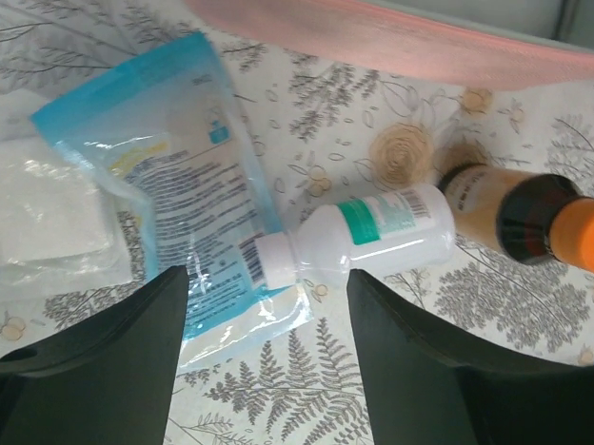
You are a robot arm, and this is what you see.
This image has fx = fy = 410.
[request] I'd like the distance from the camera to point column 154, row 286. (Unit: mm)
[reply] 118 mm
[request] From this vantage point, how far off is point column 476, row 58 in mm?
[reply] 172 mm
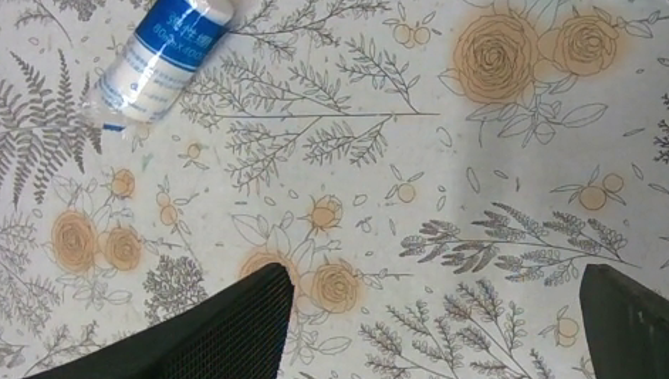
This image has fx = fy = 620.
[request] I'd like the distance from the camera to point column 2, row 312. (Unit: mm)
[reply] 456 mm
[request] From this vantage point, how far off is point column 578, row 365 in mm?
[reply] 263 mm
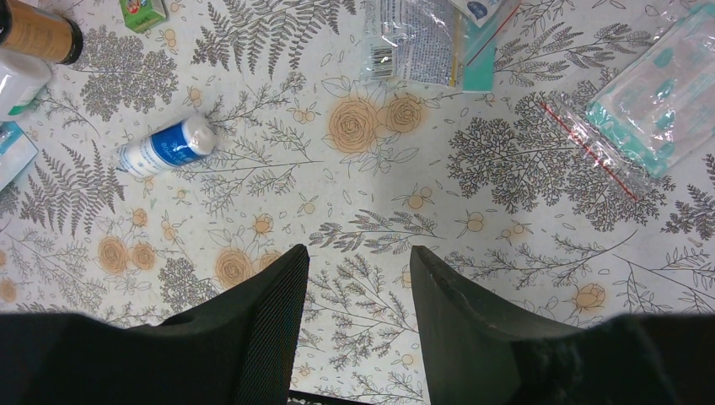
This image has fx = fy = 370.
[request] I'd like the distance from the camera to point column 578, row 85. (Unit: mm)
[reply] 243 mm
[request] From this vantage point, how far off is point column 478, row 317 in mm?
[reply] 75 mm
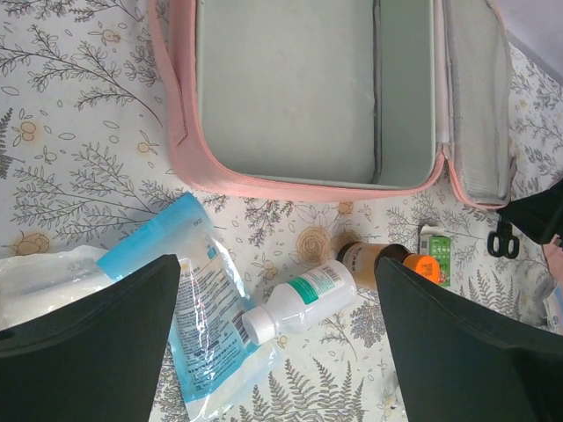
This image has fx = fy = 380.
[request] I'd like the distance from the camera to point column 420, row 59. (Unit: mm)
[reply] 352 mm
[request] From this vantage point, how far off is point column 511, row 191 in mm?
[reply] 519 mm
